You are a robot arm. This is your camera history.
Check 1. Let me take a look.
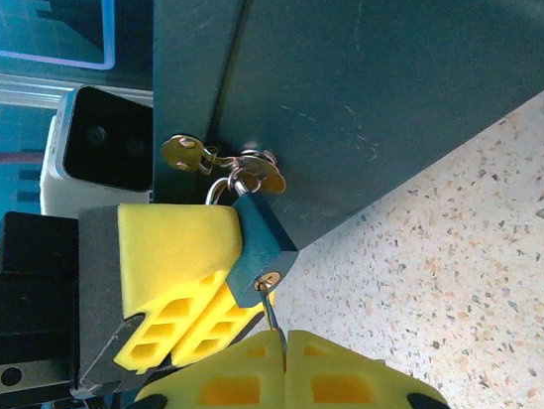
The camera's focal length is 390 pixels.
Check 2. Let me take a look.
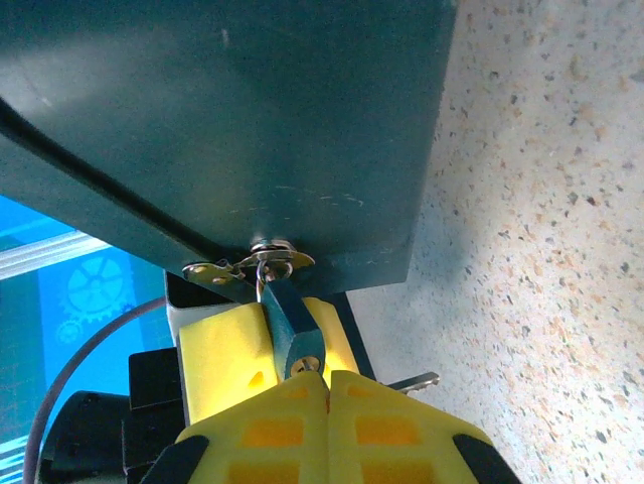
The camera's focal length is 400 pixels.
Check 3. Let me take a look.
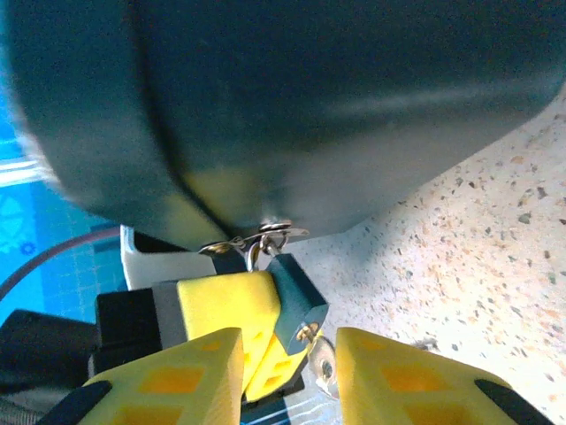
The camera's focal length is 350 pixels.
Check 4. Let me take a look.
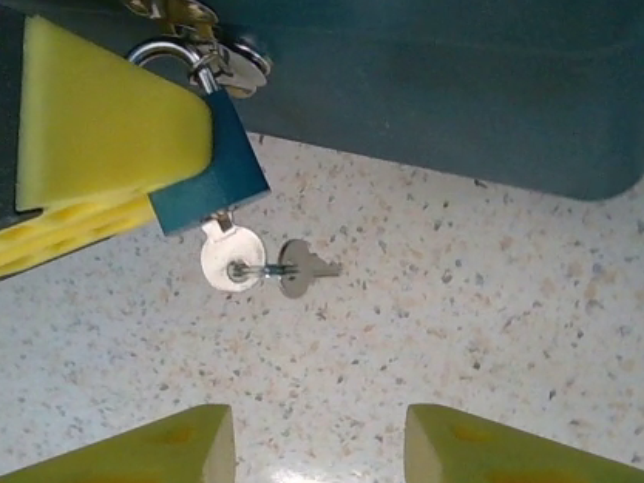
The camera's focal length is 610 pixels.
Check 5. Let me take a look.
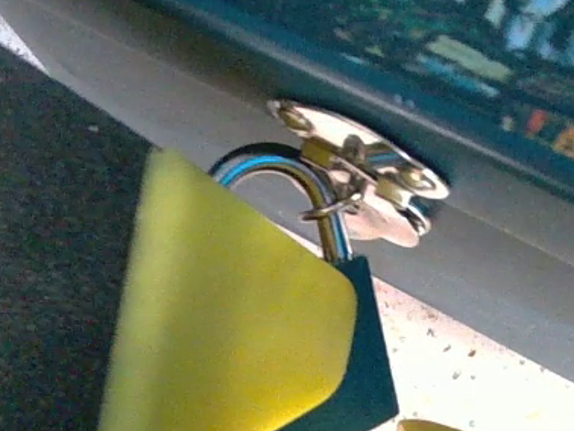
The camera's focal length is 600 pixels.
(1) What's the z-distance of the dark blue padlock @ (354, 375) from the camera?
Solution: Roughly 8.1 cm.
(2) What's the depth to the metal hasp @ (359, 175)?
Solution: The depth is 7.9 cm.
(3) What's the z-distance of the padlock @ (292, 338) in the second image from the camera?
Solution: Around 9.6 cm.
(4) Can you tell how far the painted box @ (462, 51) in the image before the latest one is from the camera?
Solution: About 9.4 cm from the camera.
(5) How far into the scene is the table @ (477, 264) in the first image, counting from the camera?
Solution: Depth: 14.2 cm.
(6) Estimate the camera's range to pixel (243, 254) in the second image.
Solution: Depth: 11.1 cm.
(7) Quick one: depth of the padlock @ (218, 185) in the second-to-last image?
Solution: Around 12.5 cm.
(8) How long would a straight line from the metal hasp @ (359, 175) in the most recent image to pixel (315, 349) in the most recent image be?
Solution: My estimate is 2.3 cm.
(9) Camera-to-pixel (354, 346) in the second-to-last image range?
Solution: 20.2 cm.
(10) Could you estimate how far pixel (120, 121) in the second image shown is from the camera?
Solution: That's 5.8 cm.
